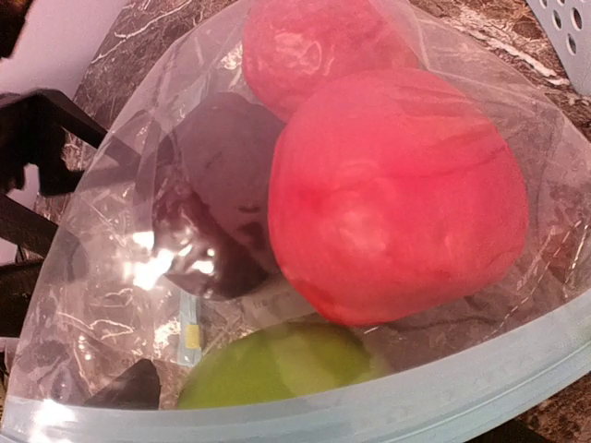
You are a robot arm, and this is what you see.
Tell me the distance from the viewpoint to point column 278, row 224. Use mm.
90mm
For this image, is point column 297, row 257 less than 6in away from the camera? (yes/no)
yes
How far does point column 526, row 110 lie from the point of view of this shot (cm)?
10.8cm
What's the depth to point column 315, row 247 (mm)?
78mm
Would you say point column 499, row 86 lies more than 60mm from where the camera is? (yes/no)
yes
